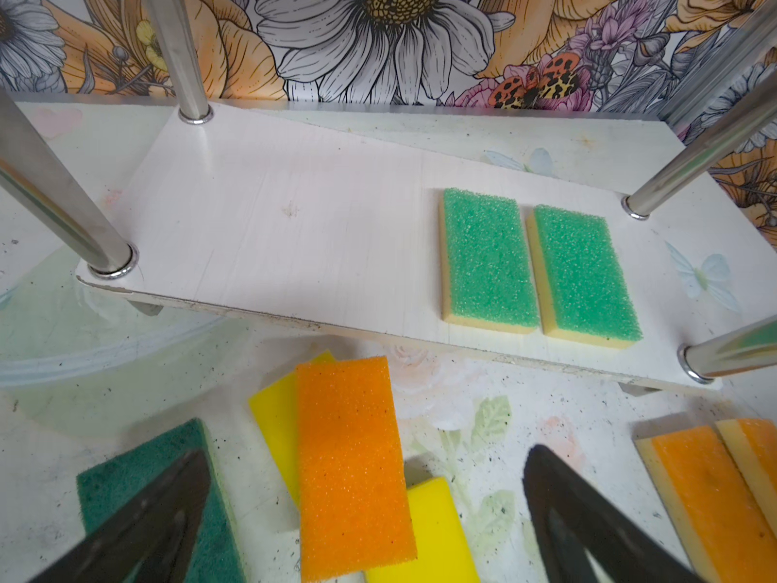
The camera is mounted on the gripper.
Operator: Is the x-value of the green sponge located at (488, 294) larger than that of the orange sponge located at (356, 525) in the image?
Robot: yes
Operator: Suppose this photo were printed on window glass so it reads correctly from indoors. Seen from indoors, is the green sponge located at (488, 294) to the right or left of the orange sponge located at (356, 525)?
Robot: right
